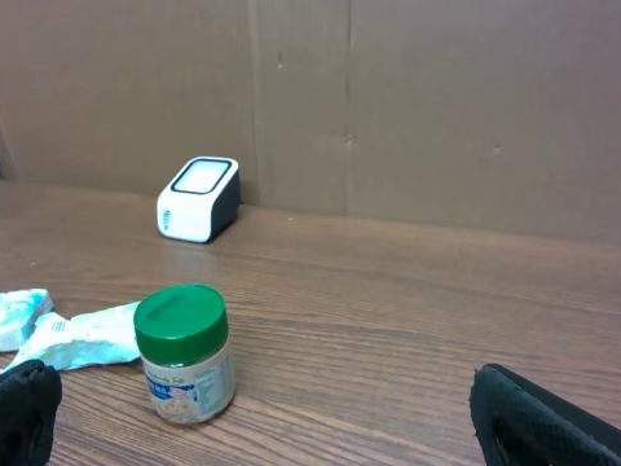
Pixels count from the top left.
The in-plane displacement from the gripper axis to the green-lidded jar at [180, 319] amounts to 66 millimetres left and 106 millimetres down.
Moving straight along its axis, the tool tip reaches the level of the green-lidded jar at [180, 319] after 168 millimetres.
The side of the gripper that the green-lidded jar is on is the left.
